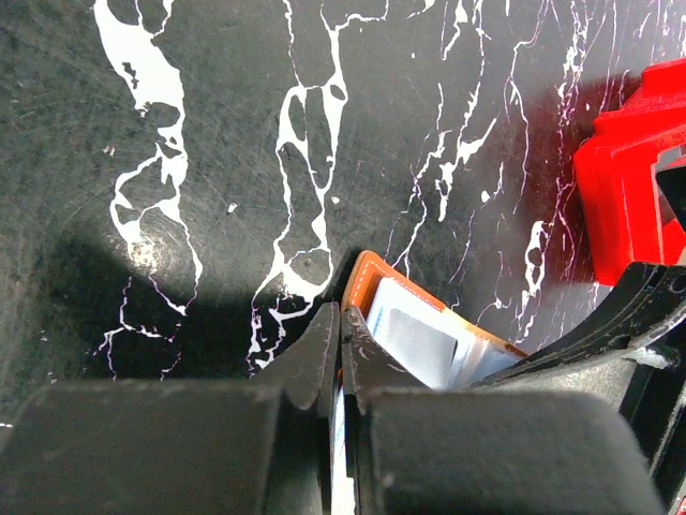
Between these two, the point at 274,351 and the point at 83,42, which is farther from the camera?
the point at 274,351

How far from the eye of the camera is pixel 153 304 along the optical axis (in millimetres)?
115

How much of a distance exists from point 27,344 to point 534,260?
0.235 m

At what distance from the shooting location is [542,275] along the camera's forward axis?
24.9 cm

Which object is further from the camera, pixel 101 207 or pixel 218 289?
pixel 218 289

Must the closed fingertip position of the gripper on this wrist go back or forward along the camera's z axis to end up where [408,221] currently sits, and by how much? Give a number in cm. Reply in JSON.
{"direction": "forward", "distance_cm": 2.5}

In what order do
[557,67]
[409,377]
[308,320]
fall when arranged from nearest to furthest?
[409,377] < [308,320] < [557,67]

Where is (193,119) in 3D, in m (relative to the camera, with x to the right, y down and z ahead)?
(-0.043, -0.040, 0.118)

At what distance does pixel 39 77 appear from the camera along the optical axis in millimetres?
96

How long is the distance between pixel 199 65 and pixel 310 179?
0.048 metres

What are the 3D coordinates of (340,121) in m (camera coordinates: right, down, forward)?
(-0.002, -0.050, 0.149)

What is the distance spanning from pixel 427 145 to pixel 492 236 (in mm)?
65

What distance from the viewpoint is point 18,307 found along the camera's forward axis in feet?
0.318

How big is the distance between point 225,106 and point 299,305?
0.068 metres

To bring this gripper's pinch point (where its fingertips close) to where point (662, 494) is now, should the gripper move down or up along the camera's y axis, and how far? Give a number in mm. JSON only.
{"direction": "down", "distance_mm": 65}

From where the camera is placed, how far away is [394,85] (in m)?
0.163

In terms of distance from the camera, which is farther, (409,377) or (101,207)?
(101,207)

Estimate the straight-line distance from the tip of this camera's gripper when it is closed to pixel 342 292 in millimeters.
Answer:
10

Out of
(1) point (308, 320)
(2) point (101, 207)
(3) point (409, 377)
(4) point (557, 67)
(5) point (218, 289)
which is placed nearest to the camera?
(3) point (409, 377)

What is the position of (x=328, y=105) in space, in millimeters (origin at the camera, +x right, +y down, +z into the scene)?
(-6, -54, 145)

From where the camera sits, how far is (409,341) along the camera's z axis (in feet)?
0.568

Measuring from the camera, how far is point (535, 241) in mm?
240

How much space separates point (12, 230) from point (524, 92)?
22.9 cm

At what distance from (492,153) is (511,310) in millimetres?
86

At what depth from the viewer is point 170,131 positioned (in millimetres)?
114

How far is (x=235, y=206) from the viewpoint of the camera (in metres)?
0.128

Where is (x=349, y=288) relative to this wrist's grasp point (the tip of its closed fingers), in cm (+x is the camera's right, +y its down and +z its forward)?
(0.4, -1.0, 0.4)
